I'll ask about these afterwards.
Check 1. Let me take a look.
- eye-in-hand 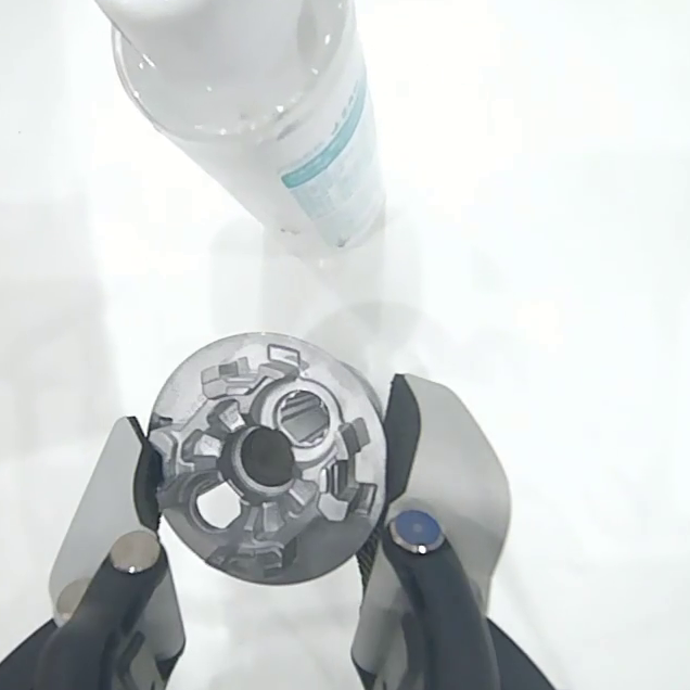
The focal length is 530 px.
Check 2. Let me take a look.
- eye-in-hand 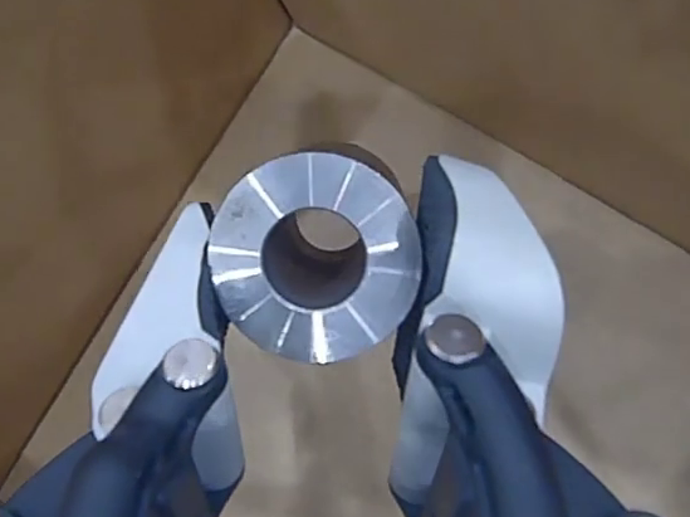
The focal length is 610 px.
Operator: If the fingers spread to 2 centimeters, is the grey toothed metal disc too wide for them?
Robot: yes
